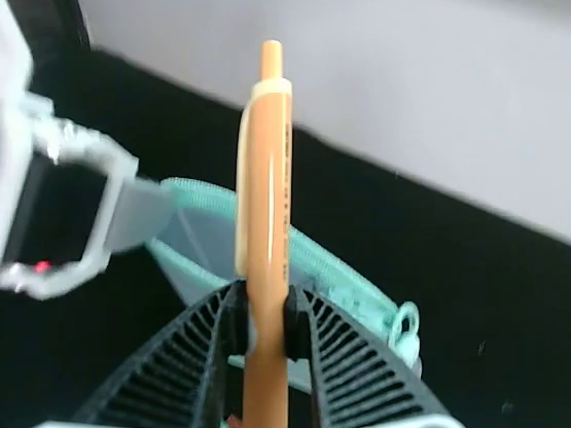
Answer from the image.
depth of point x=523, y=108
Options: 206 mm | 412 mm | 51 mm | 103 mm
412 mm
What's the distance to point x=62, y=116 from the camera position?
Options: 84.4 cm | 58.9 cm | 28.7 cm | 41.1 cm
58.9 cm
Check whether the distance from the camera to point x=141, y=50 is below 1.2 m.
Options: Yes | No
Yes
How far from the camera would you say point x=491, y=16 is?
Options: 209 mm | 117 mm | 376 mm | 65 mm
376 mm
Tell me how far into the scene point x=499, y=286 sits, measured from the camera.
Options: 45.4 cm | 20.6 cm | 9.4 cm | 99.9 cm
45.4 cm
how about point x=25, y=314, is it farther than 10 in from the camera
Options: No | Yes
Yes
